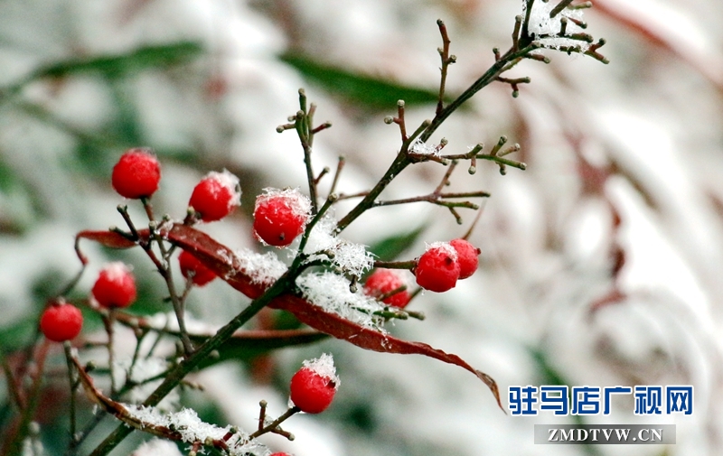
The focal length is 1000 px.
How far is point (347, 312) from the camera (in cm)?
15.7
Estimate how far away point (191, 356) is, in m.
0.15
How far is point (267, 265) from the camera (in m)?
0.16
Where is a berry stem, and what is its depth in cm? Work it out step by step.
Position in the image: (436, 125)
Edge pixels: (336, 231), (533, 0)
Apparent size = √((533 − 336)² + (231 − 0)²) = 304 px
Real size ≈ 4.5 cm
Distance = focal length × real size ÷ apparent size = 1000 × 4.5 ÷ 304 = 14.8 cm
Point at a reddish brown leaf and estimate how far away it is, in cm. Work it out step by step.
Position in the image: (286, 303)
Edge pixels: (84, 231), (496, 390)
Apparent size = √((496 − 84)² + (390 − 231)²) = 442 px
Real size ≈ 7.0 cm
Distance = focal length × real size ÷ apparent size = 1000 × 7.0 ÷ 442 = 15.8 cm
